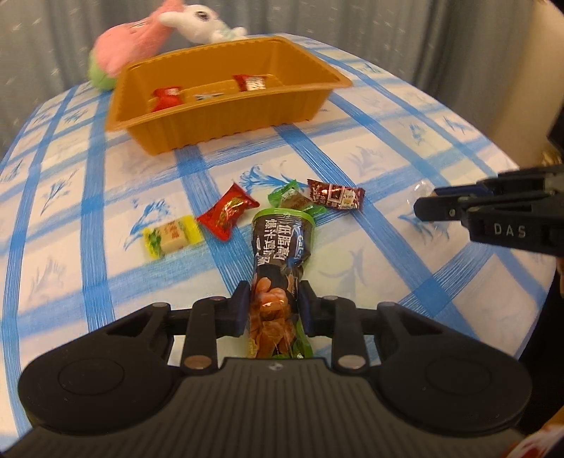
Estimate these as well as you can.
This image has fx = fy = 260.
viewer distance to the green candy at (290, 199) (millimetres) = 216
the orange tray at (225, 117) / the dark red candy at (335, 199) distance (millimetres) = 145
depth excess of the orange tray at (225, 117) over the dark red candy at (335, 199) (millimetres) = 43
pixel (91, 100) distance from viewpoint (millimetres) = 394
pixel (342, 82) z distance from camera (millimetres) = 268
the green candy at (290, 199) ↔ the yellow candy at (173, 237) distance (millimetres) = 99
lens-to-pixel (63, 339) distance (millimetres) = 141
